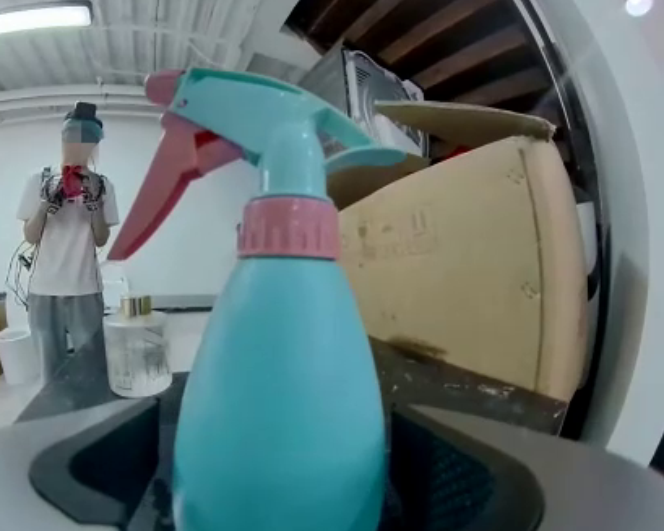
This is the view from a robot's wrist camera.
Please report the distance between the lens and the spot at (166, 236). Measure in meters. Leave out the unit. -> 1.993
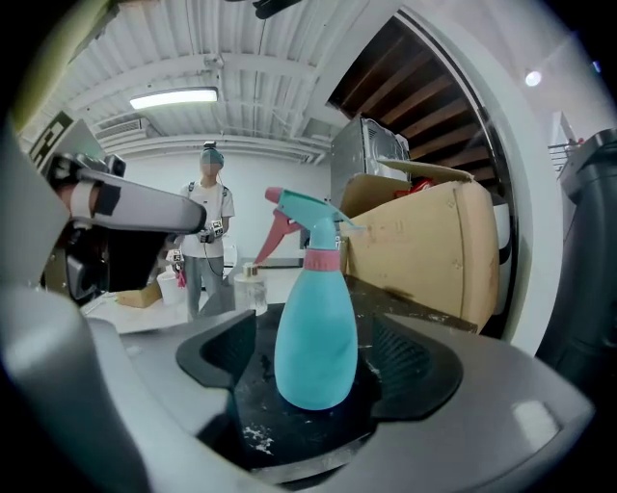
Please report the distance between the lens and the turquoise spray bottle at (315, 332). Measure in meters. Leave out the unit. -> 0.101
